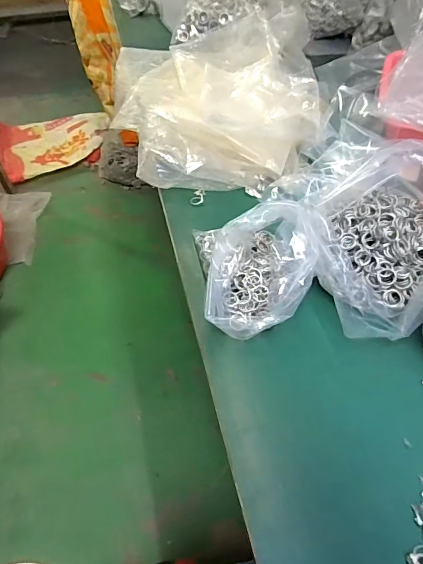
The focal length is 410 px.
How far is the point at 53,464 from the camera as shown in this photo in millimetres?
1083

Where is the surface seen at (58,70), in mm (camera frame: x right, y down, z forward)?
(-929, -1281, 2467)

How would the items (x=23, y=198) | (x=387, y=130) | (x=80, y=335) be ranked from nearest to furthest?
1. (x=387, y=130)
2. (x=80, y=335)
3. (x=23, y=198)

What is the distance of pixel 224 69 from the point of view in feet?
2.748

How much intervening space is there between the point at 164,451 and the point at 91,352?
391mm

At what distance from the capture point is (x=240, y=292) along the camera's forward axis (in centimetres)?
51.8

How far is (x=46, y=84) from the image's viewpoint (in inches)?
96.13

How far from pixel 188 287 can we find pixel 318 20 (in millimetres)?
755

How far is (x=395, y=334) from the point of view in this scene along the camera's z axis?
47.9 cm

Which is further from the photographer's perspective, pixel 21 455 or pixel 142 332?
pixel 142 332

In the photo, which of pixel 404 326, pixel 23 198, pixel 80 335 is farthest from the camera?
pixel 23 198

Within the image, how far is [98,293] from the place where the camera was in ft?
4.587

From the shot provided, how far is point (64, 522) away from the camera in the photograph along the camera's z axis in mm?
999

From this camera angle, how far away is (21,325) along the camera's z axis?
4.364ft

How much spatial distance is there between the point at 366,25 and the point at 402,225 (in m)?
0.623

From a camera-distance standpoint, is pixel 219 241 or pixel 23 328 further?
pixel 23 328

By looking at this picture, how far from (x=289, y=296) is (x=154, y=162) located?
0.307m

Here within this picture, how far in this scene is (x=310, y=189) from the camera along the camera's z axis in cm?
61.5

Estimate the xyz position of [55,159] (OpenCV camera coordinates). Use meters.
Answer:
(-0.675, -0.528, 1.759)

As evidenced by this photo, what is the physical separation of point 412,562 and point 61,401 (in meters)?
1.025

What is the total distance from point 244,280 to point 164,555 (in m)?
0.793

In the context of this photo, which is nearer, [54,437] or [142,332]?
[54,437]

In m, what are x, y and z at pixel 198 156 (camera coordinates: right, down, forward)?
(-0.020, -0.199, 0.652)
